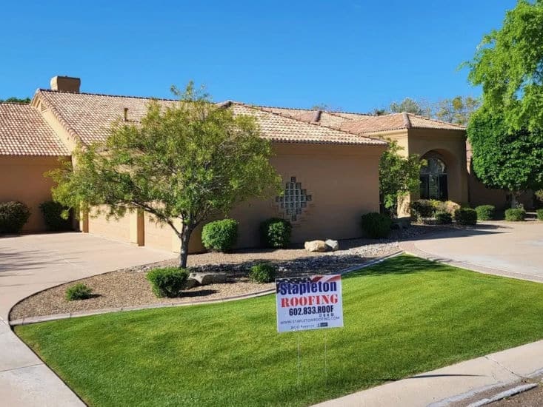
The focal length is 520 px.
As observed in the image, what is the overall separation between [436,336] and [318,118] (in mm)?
26552

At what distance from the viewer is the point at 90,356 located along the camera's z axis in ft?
20.8

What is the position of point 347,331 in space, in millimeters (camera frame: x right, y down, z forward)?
(1044, 1751, 7194)

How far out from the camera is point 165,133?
11097 mm

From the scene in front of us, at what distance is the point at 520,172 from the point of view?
86.5ft

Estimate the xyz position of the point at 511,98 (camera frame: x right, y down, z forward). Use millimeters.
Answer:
(7104, -3127, 15626)

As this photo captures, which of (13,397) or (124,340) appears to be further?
(124,340)

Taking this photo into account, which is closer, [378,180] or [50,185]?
[378,180]

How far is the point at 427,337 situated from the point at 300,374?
214cm

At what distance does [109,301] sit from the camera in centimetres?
959

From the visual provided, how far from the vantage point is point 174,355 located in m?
6.30

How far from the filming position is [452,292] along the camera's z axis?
30.0ft

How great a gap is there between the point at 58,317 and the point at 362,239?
12.3 meters

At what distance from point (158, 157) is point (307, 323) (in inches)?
255

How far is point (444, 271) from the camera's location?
11744 millimetres

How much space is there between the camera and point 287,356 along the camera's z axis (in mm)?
6266

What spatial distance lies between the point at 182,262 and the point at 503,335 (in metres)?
7.10

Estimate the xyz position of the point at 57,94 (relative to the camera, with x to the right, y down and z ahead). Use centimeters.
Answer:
(-1207, -616, 2932)

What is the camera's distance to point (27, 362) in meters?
6.22

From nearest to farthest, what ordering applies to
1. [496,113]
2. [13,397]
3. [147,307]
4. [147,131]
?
[13,397] < [147,307] < [147,131] < [496,113]

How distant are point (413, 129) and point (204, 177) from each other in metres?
18.7

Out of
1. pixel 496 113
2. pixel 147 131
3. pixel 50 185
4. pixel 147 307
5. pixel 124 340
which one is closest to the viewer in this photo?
pixel 124 340

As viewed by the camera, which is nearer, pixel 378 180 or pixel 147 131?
pixel 147 131
